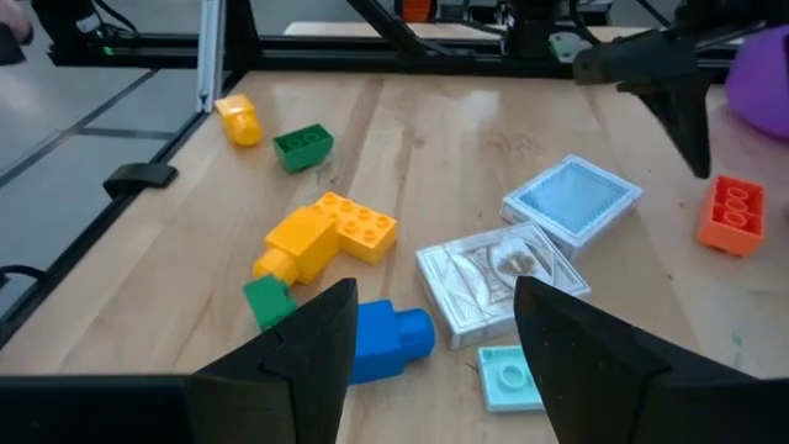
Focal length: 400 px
<question>Gripper fingertips — closer to the green brick at <302, 147> or the yellow brick at <365, 227>?</question>
<answer>The yellow brick</answer>
